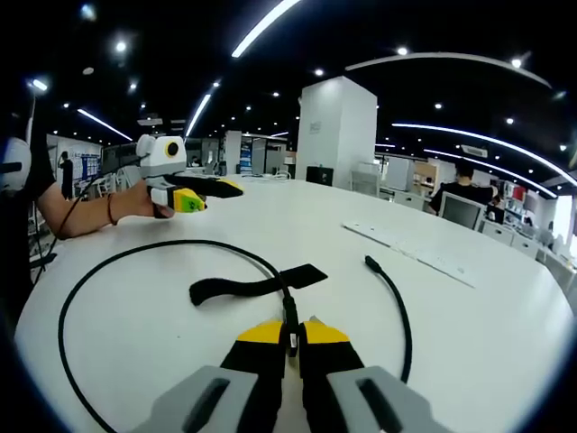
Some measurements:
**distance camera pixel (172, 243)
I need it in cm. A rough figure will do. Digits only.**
23

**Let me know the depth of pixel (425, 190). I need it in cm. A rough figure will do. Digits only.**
212

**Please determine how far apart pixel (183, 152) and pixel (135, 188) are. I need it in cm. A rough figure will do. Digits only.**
11

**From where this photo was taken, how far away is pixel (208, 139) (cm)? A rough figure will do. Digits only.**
545

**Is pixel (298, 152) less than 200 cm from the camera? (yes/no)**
No.

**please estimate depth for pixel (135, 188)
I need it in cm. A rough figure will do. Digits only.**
24

